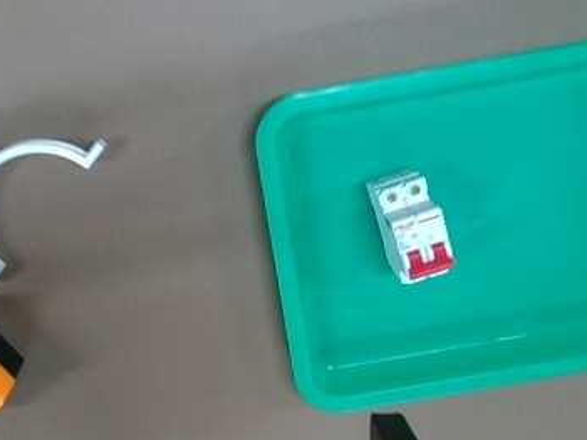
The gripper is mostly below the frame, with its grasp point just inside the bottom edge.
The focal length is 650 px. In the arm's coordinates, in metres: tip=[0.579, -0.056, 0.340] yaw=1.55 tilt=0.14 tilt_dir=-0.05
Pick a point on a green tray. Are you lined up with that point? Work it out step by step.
Green tray: pixel (562, 158)
Spot straight below the gripper: (204, 155)
Error right in the picture: about 0.280 m
Error up in the picture: about -0.007 m
Picture right, in the arm's axes = (cos(yaw), sin(yaw)) = (cos(1.55), sin(1.55)) = (0.021, 1.000)
Picture up, in the arm's axes = (-sin(yaw), cos(yaw)) = (-1.000, 0.021)
Move = error right * picture right + error up * picture up = 0.280 * (0.021, 1.000) + (-0.007) * (-1.000, 0.021) = (0.013, 0.280) m
New position = tip + move = (0.579, -0.056) + (0.013, 0.280) = (0.592, 0.224) m
Length of the move = sqrt(0.013^2 + 0.280^2) = 0.280 m
Lined up (within 0.02 m)? 0.280 >= 0.02, so no
